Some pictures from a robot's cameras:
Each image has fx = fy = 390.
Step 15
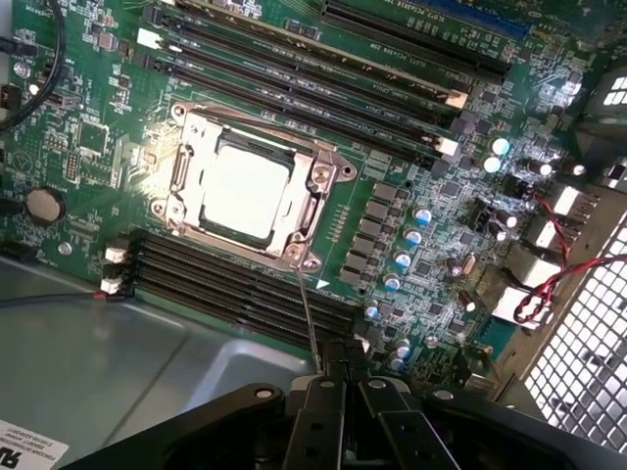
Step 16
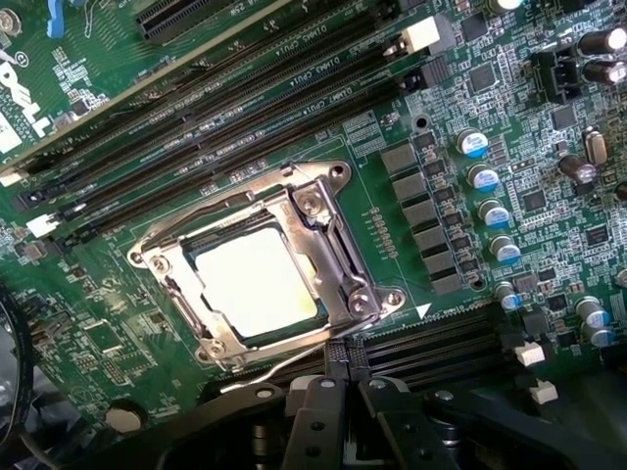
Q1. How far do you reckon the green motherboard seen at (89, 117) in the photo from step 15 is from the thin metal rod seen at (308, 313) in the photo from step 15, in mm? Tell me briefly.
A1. About 164 mm, straight-line.

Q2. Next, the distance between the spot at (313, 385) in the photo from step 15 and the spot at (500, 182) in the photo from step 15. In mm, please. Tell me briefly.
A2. Straight line: 148 mm.

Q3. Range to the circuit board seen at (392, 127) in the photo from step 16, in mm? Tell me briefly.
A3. Roughly 130 mm from the viewpoint.

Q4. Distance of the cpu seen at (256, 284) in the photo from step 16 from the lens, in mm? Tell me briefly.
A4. 154 mm or so.

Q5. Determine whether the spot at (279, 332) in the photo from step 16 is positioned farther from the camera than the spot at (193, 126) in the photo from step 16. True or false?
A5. true

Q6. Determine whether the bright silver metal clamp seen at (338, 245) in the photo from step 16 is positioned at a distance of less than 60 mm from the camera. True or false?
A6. false

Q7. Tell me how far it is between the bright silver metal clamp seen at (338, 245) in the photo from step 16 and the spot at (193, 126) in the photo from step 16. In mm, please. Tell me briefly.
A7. Somewhere around 67 mm.

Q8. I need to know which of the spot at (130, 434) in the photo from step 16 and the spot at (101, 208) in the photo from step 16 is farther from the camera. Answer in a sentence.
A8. It would be the spot at (130, 434) in the photo from step 16.

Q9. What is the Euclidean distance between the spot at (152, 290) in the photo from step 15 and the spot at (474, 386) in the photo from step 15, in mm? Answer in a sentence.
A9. That's roughly 194 mm.

